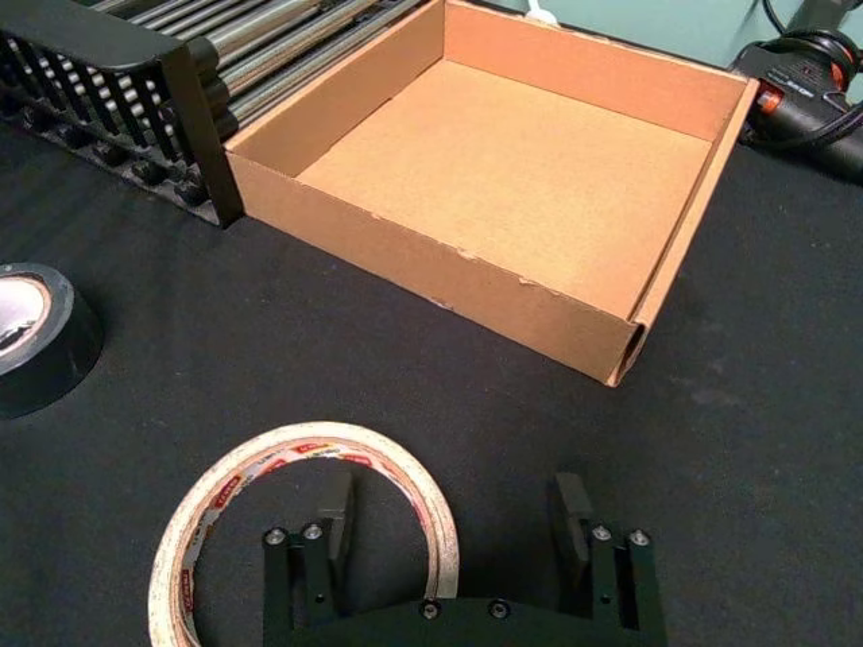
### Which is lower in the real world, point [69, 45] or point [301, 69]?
Point [301, 69]

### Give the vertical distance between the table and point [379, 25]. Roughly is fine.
4 cm

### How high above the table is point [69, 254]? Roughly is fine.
0 cm

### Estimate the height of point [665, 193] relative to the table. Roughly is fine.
0 cm

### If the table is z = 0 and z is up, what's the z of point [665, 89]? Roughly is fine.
2 cm

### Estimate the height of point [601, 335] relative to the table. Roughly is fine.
3 cm

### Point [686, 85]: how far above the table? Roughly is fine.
3 cm

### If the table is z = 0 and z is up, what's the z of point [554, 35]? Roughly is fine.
3 cm

